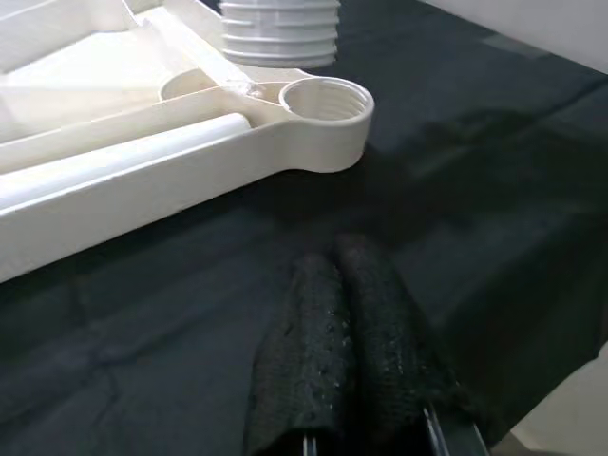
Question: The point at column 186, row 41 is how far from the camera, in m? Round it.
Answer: 0.29 m

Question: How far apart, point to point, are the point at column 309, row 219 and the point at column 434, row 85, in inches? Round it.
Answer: 7 in

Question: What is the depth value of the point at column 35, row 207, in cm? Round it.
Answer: 16 cm

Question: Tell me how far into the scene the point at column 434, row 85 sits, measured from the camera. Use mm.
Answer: 288 mm

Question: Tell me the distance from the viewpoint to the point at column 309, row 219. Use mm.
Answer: 198 mm

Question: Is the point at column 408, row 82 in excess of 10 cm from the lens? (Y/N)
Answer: Y

